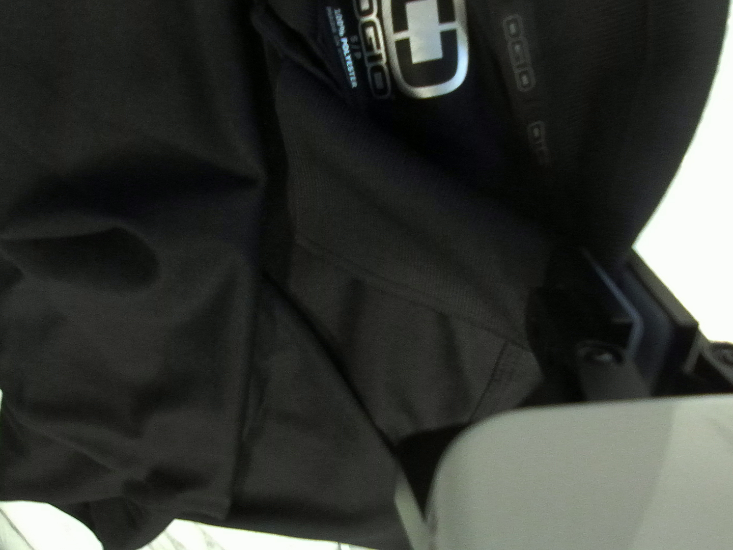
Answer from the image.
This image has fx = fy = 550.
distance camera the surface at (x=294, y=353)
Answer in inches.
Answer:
8.8 inches
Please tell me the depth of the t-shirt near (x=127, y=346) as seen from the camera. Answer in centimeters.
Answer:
23.1 centimeters
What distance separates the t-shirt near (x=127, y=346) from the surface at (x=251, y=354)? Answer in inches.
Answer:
2.1 inches
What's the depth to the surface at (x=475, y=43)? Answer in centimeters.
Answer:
16.3 centimeters
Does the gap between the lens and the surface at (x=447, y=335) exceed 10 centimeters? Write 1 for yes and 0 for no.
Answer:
1
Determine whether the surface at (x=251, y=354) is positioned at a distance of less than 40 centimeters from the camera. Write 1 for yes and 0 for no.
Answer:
1
